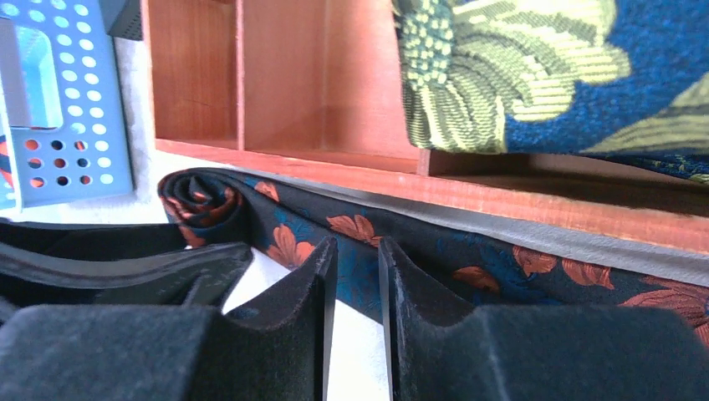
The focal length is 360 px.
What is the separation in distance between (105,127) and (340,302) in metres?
0.283

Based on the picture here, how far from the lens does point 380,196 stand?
16.5 centimetres

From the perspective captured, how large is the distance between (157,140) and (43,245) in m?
0.072

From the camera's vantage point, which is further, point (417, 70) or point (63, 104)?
point (63, 104)

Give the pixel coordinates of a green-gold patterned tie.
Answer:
(518, 75)

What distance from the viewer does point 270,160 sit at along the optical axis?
0.135 m

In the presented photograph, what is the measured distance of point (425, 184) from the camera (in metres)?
0.096

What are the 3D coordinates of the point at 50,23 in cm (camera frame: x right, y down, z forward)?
(-25.3, -14.9, 29.2)

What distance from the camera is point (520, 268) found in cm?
12.1

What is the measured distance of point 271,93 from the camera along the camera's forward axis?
15.2 cm

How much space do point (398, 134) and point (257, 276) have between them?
14.1cm

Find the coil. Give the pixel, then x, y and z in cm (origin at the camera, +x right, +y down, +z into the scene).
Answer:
[201, 201], at (-9.4, -0.3, 21.1)

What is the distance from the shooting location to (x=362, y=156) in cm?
15.2

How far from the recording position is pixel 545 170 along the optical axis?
115 millimetres

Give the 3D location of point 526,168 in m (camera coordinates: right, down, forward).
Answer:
(0.053, -0.012, 0.116)

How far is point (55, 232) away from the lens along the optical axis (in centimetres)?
15.4

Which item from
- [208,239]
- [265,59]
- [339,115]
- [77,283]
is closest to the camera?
[77,283]

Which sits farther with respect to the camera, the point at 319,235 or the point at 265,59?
the point at 319,235

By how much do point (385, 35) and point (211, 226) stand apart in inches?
5.25

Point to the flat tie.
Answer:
[436, 251]
